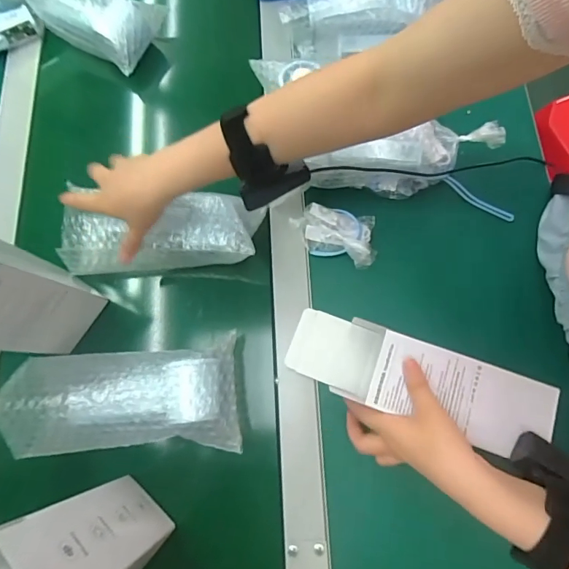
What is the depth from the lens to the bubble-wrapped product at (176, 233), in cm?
47.1
